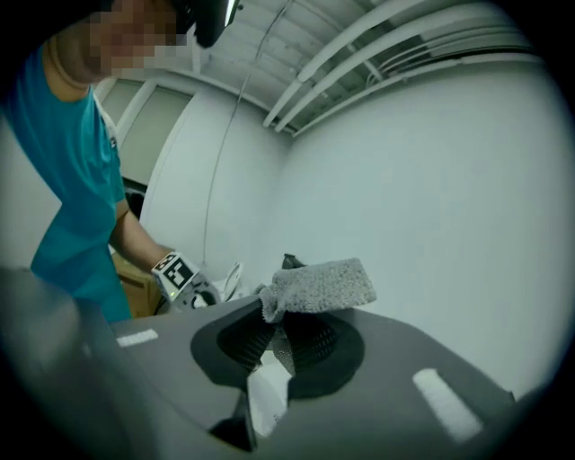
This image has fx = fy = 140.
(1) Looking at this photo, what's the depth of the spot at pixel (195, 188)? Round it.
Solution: approximately 1.46 m
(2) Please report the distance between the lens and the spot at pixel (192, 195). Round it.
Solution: approximately 1.46 m
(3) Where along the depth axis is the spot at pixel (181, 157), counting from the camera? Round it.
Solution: approximately 1.32 m
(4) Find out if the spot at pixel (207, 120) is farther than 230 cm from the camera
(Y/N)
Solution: N
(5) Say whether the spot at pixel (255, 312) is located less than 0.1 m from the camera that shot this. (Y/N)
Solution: Y
